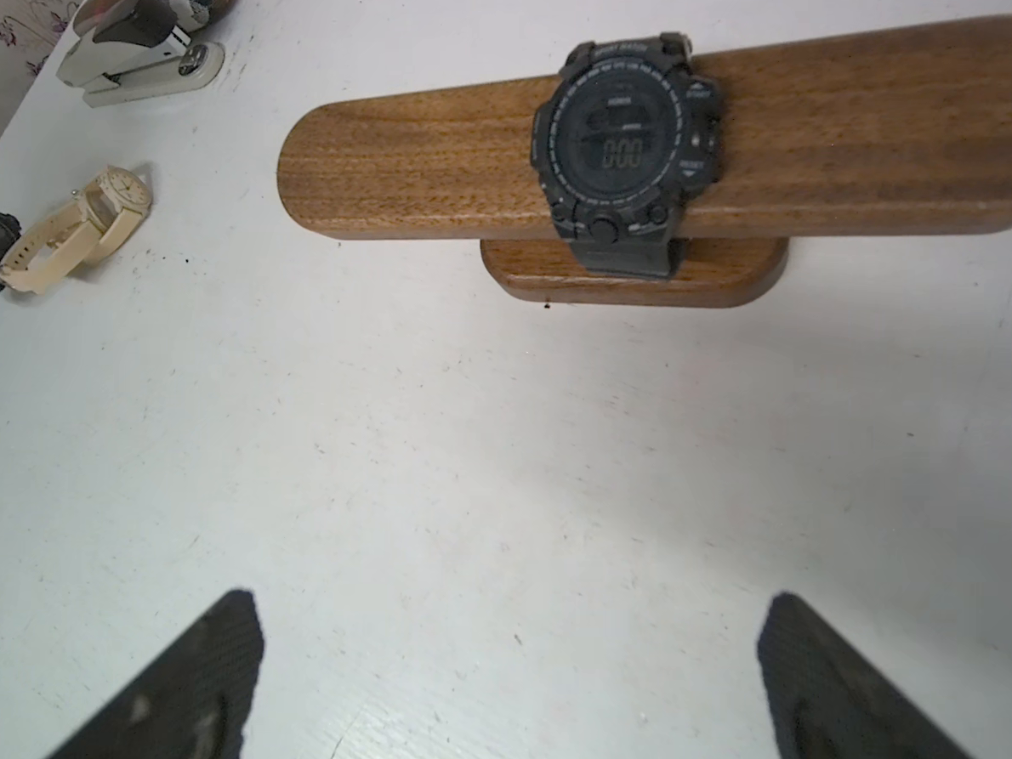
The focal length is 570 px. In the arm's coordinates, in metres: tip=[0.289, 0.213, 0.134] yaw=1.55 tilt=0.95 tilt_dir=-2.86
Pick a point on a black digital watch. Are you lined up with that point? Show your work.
Black digital watch: at (627, 127)
Where the gripper would land, going straight down: (638, 603)
Error right in the picture ≈ 0.024 m
Error up in the picture ≈ 0.115 m
Picture right, in the arm's axes = (cos(yaw), sin(yaw)) = (cos(1.55), sin(1.55)) = (0.021, 1.000)
Picture up, in the arm's axes = (-sin(yaw), cos(yaw)) = (-1.000, 0.021)
Move = error right · picture right + error up · picture up = 0.024 · (0.021, 1.000) + 0.115 · (-1.000, 0.021) = (-0.114, 0.026) m
New position = tip + move = (0.289, 0.213) + (-0.114, 0.026) = (0.175, 0.239) m
Length of the move = √((-0.114)² + 0.026²) = 0.117 m
Lined up (within 0.02 m)? 0.117 ≥ 0.02, so no
